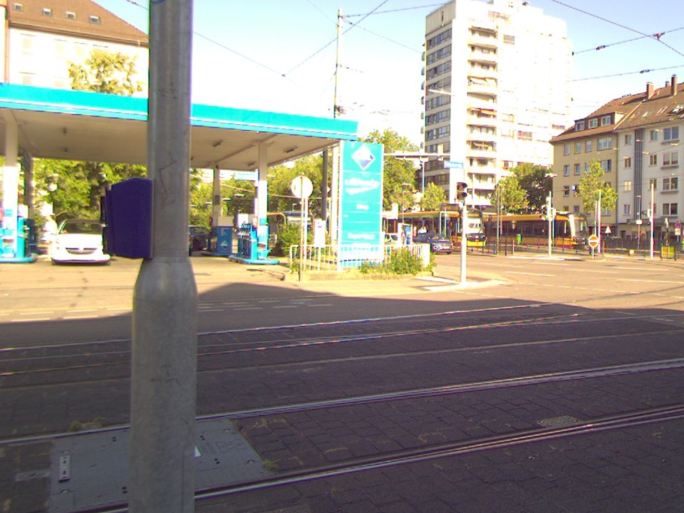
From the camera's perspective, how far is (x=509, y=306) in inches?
448

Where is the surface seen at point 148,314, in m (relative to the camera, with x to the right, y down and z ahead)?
(-3.01, 0.87, 11.09)

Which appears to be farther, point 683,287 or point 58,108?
point 58,108

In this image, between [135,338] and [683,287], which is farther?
[683,287]

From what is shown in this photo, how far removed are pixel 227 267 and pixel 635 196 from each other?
64855 mm

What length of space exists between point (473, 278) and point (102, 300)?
980cm

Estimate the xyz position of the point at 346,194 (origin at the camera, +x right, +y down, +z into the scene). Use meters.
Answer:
(0.19, -1.78, 19.91)

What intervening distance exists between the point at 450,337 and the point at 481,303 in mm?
3674

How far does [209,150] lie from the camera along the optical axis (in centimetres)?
3197

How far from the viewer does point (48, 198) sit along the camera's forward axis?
159 ft

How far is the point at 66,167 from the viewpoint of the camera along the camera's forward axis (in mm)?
48115

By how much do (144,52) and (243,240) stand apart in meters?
26.1

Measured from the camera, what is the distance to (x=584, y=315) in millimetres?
10030

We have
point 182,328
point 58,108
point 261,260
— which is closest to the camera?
point 182,328

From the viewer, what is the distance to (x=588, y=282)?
1693cm

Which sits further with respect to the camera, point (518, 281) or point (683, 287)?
point (518, 281)

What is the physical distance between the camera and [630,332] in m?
8.37

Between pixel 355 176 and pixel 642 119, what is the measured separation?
63.3 metres

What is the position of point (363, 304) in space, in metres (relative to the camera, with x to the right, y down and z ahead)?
(0.43, 0.84, 11.98)

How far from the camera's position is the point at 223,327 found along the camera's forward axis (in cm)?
941

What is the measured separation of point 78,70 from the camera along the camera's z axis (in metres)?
55.5

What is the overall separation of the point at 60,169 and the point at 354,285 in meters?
37.4

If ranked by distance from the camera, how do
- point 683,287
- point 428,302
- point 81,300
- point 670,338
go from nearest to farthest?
point 670,338, point 428,302, point 81,300, point 683,287
